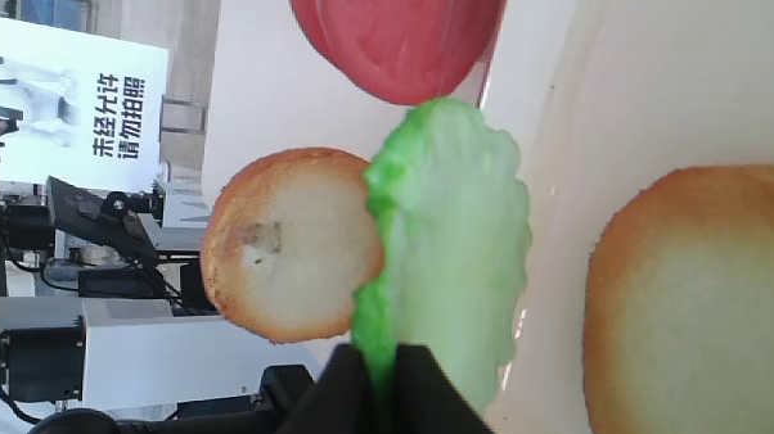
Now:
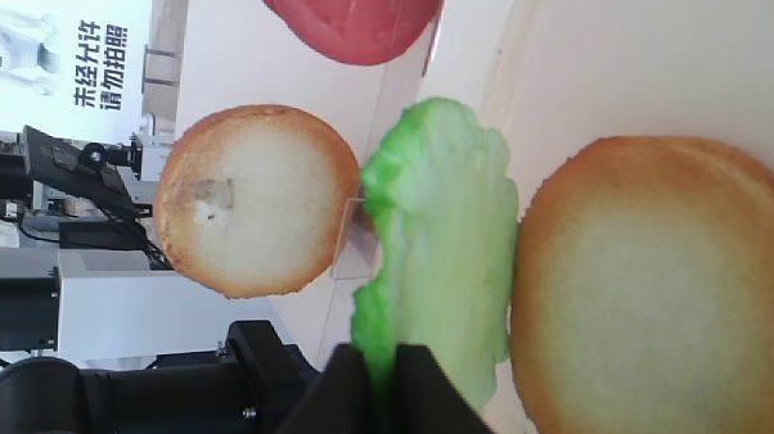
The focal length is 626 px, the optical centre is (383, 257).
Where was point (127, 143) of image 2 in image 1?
[149, 190]
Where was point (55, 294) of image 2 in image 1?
[81, 343]
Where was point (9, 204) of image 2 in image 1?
[28, 254]
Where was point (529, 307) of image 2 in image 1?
[603, 346]
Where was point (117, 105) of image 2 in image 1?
[135, 154]
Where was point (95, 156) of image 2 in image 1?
[118, 204]
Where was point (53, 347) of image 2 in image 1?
[78, 397]
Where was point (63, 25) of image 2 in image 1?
[82, 78]
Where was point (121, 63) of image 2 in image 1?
[138, 113]
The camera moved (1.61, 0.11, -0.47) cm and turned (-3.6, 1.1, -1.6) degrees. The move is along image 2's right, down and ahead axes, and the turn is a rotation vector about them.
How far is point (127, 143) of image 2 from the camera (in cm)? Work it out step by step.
Match in image 1: (149, 190)
Lens distortion: small
Corrected for the turn = (149, 190) rotated by (3.6, -1.1, 1.6) degrees = (136, 142)
Parallax in x = 136 - 127 = 9 px, too small to triangulate
Estimated depth ~ 115.8 cm
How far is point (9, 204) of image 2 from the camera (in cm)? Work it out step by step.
Match in image 1: (28, 254)
Lens distortion: small
Corrected for the turn = (28, 254) rotated by (3.6, -1.1, 1.6) degrees = (12, 204)
Parallax in x = 12 - 9 = 3 px, too small to triangulate
Estimated depth ~ 144.6 cm
